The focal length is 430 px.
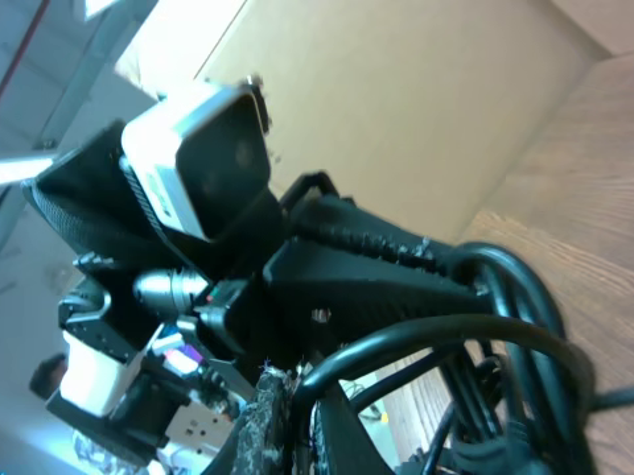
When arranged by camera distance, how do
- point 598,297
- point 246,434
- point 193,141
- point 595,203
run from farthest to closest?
1. point 595,203
2. point 598,297
3. point 193,141
4. point 246,434

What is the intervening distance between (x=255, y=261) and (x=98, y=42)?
348.7 cm

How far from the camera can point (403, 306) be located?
146 millimetres

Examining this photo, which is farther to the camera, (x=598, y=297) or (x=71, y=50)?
(x=71, y=50)

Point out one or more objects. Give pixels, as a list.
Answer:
- cables (448, 335)

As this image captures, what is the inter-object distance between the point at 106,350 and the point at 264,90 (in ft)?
2.50

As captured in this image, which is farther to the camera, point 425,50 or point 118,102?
point 118,102

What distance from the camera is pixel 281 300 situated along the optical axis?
0.526ft

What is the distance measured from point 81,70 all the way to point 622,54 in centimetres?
328.7

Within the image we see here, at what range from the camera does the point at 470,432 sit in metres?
0.15

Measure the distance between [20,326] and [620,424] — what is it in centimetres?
443.9

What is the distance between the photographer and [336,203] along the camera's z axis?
18.8 cm

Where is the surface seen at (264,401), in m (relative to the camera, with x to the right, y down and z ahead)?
(-0.009, 0.029, 0.076)

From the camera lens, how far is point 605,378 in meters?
0.46

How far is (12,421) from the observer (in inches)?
152.51

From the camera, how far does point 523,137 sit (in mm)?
947

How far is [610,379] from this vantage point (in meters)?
0.46

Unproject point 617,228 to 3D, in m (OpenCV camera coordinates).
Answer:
(0.403, -0.011, 0.575)
